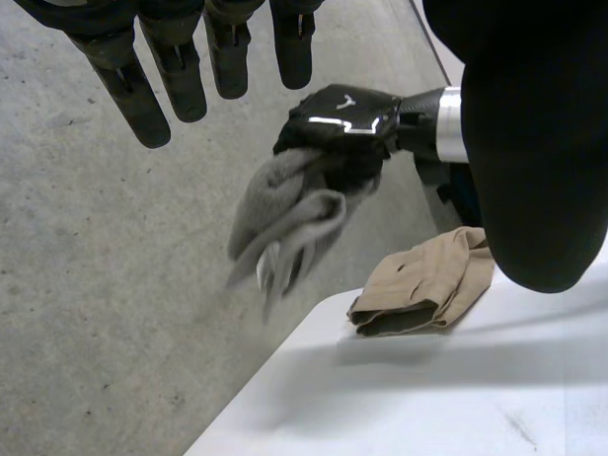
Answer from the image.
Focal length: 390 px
What's the depth to the tan cloth @ (423, 284)? Answer: 22.7 inches
Looking at this photo, what's the depth of the point at (593, 429)? Answer: 12.4 inches
Would you say the point at (323, 136) is behind the point at (433, 82), depth-wise, from the camera's view? (yes/no) Answer: no
Range to the point at (5, 227)? Answer: 21.3 inches
Where along the depth axis is the point at (202, 154), counting from the camera? Answer: 33.3 inches
Which is more close to camera, the point at (86, 139) or the point at (400, 416)? Answer: the point at (400, 416)
